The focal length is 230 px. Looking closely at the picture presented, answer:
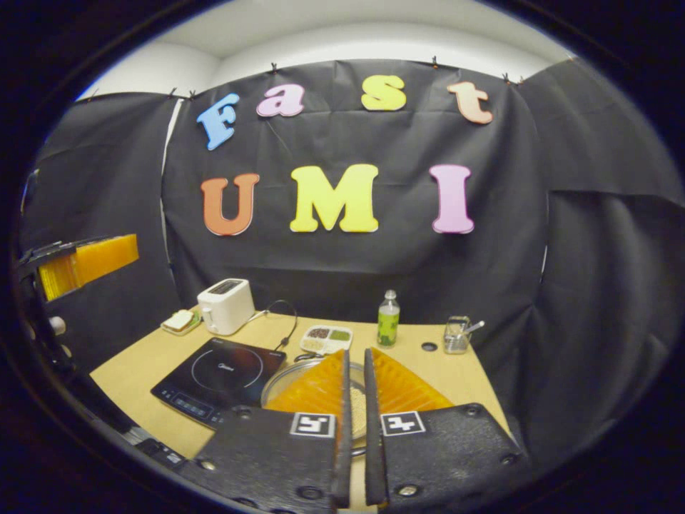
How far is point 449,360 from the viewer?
55.6 cm

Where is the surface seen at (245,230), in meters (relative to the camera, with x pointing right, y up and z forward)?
(-0.430, 0.132, 0.944)

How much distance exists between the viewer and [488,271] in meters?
0.811

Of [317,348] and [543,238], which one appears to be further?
[543,238]

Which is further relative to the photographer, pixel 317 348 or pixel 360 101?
pixel 360 101

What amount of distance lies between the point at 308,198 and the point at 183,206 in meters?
0.687

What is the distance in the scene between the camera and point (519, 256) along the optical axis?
76.5cm

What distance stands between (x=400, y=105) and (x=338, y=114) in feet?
0.917

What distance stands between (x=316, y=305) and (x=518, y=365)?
1032 millimetres

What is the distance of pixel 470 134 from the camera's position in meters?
0.731

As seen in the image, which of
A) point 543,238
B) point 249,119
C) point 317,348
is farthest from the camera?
point 249,119

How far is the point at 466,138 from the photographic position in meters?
0.742

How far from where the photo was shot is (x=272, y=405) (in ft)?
0.233

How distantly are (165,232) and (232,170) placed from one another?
0.532 metres

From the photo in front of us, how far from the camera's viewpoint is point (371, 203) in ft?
2.878

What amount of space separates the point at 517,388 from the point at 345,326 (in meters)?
0.913

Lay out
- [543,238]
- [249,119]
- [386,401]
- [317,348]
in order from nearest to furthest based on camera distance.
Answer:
[386,401], [317,348], [543,238], [249,119]

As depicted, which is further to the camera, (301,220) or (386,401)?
(301,220)

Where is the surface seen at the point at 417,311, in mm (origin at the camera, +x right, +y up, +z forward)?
(311, -258, 897)

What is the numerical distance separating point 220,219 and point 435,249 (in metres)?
0.948

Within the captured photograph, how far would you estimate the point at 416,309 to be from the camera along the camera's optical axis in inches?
35.28

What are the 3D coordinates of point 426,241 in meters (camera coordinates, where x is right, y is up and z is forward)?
(0.324, 0.069, 0.846)

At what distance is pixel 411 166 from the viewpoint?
0.823m
